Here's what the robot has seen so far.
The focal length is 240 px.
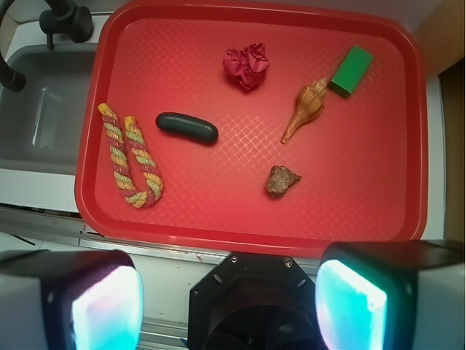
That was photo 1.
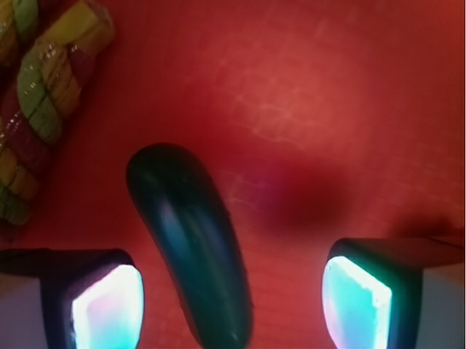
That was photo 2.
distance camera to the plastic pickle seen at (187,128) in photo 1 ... 26.6 centimeters.
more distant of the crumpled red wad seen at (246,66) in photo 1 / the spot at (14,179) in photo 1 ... The spot at (14,179) in photo 1.
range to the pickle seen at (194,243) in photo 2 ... 5.9 centimeters.
